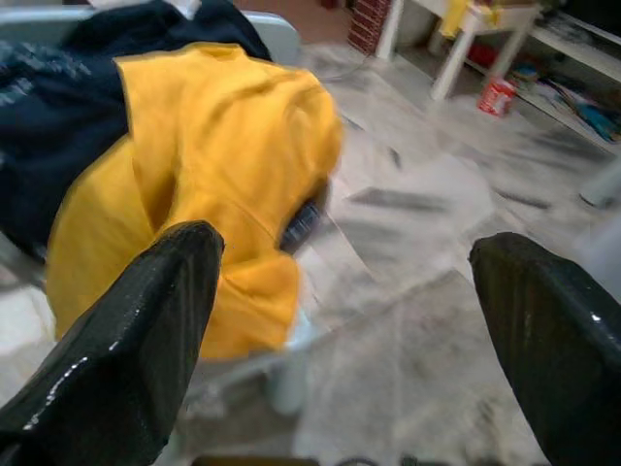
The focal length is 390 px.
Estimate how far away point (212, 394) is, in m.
0.841
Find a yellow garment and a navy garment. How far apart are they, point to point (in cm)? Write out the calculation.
Yellow garment: at (231, 143), depth ~ 27.6 cm
Navy garment: at (63, 116), depth ~ 26.7 cm
Difference in the image plane ~ 11.4 cm
Depth difference = 27.6 - 26.7 = 0.9 cm
Straight-line distance = sqrt(difference in the image plane**2 + depth difference**2) = sqrt(11.4**2 + 0.9**2) = 11.4 cm
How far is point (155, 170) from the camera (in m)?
0.265
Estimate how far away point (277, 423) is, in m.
0.822
